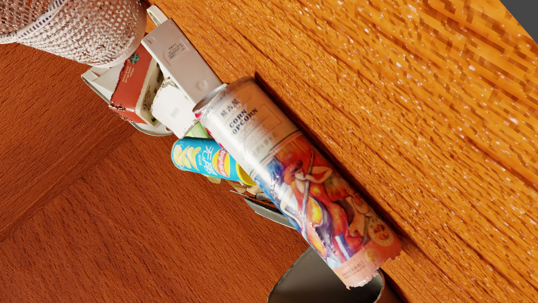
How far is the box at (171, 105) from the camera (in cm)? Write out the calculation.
Edges: (157, 91), (194, 125)
True size across the line of sight ≈ 8.9 cm
Size in the image = √((194 − 157)² + (125 − 91)²) = 50 px
Focal length ≈ 390 px
Depth = focal length × true size ÷ size in the image = 390 × 8.9 ÷ 50 = 69.4 cm
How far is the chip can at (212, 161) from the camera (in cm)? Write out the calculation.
Edges: (172, 162), (253, 180)
True size across the line of sight ≈ 14.8 cm
Size in the image = √((253 − 172)² + (180 − 162)²) = 83 px
Depth = focal length × true size ÷ size in the image = 390 × 14.8 ÷ 83 = 69.5 cm
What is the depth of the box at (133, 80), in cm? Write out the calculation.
Edges: (142, 45), (130, 121)
True size across the line of sight ≈ 15.1 cm
Size in the image = √((142 − 130)² + (121 − 45)²) = 77 px
Depth = focal length × true size ÷ size in the image = 390 × 15.1 ÷ 77 = 76.5 cm
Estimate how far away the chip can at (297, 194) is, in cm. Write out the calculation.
Edges: (216, 88), (379, 268)
True size across the line of sight ≈ 23.5 cm
Size in the image = √((379 − 216)² + (268 − 88)²) = 243 px
Depth = focal length × true size ÷ size in the image = 390 × 23.5 ÷ 243 = 37.7 cm
